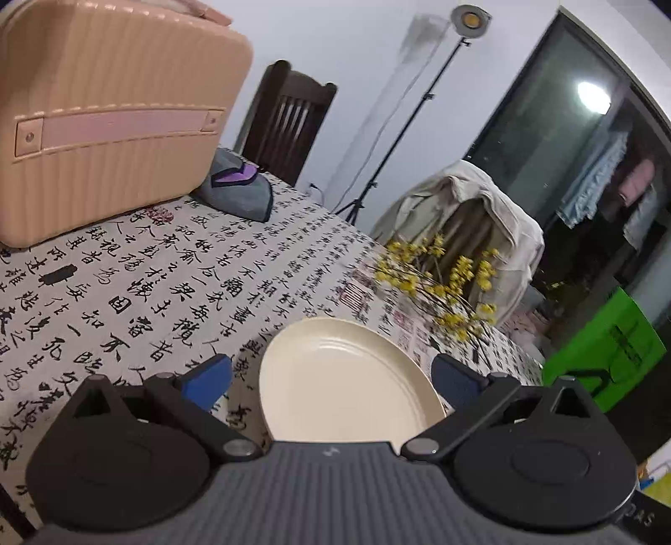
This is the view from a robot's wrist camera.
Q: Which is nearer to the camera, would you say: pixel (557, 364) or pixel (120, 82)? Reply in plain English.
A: Pixel (120, 82) is closer to the camera.
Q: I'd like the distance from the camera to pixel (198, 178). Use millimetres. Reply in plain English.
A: I'd estimate 390 mm.
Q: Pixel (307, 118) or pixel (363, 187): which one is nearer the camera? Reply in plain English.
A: Pixel (307, 118), by the look of it.
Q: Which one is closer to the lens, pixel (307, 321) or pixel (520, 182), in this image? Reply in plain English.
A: It's pixel (307, 321).
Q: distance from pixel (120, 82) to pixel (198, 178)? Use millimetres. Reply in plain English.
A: Just about 208 mm.
